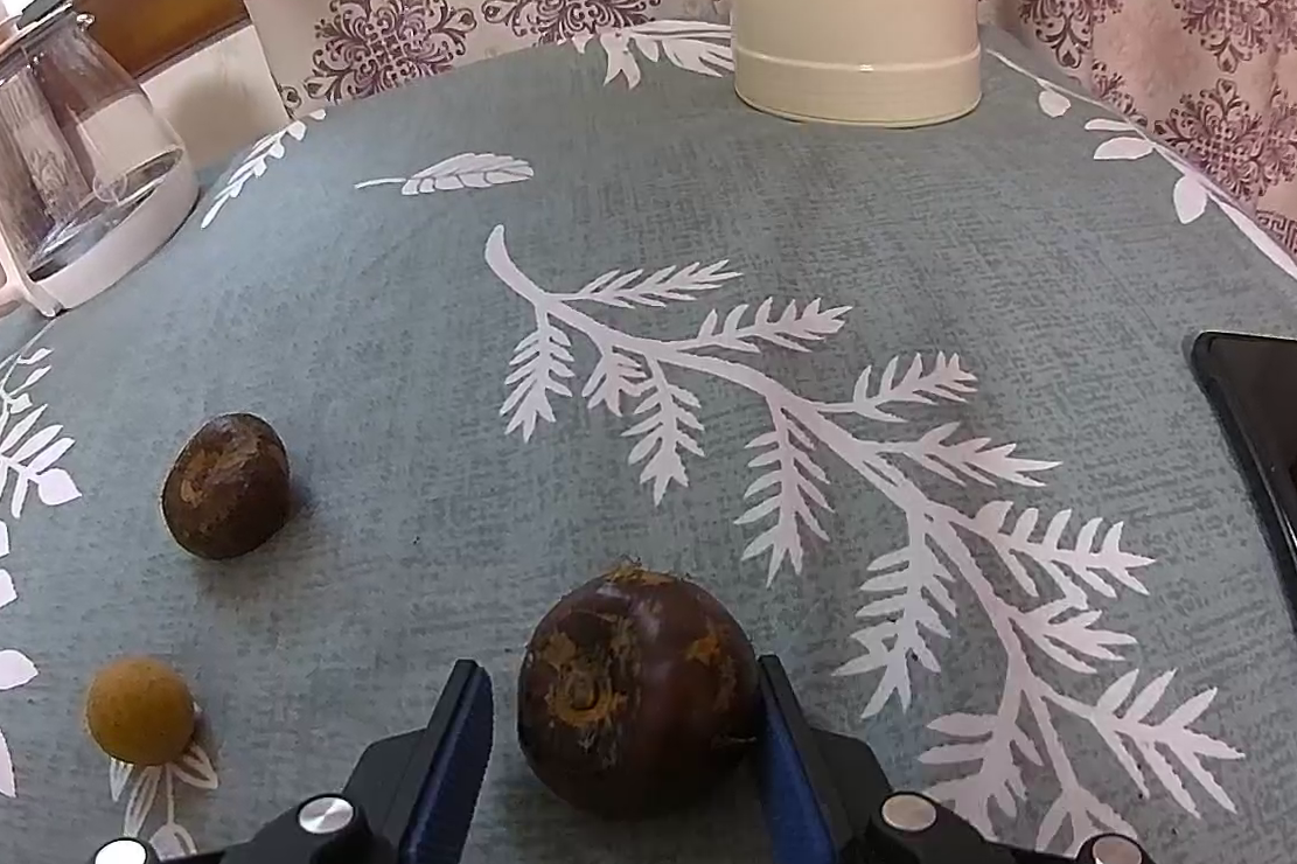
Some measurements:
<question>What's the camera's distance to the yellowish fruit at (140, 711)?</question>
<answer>Its depth is about 13.1 centimeters.</answer>
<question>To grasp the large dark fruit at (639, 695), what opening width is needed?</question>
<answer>Roughly 4.1 centimeters.</answer>
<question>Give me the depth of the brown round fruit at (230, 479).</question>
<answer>It's 17.0 centimeters away.</answer>
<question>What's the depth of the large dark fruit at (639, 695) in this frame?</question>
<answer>About 10.5 centimeters.</answer>
